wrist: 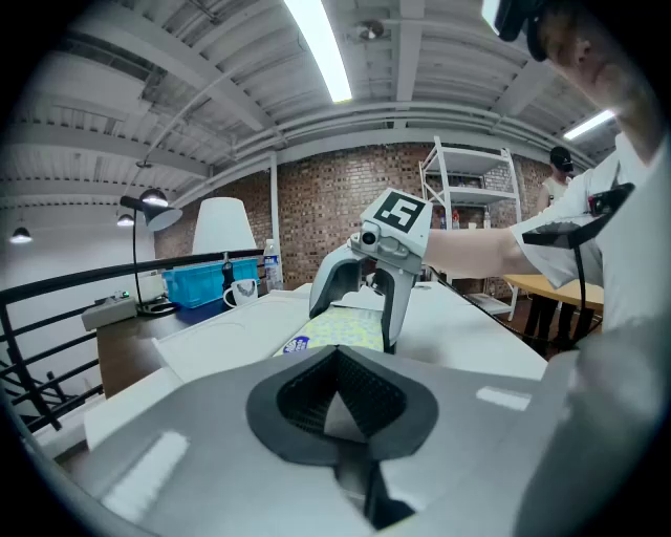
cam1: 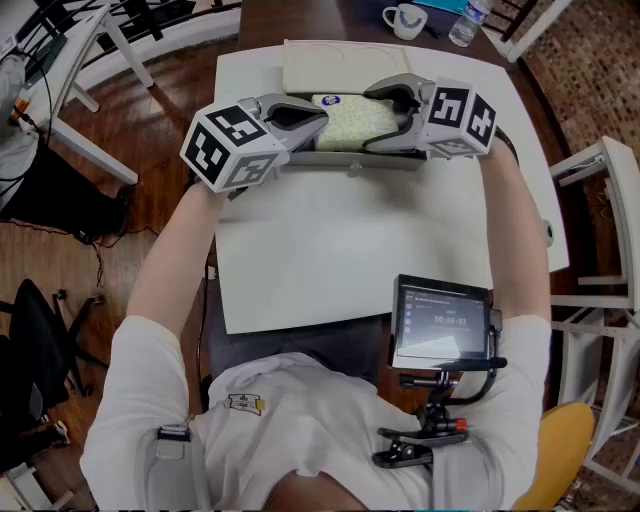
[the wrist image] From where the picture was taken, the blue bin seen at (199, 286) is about 0.481 meters away.
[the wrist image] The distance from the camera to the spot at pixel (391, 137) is 1.756 meters.
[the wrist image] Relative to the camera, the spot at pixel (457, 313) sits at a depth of 0.321 meters.
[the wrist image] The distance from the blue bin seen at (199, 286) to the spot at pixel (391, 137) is 2.600 meters.
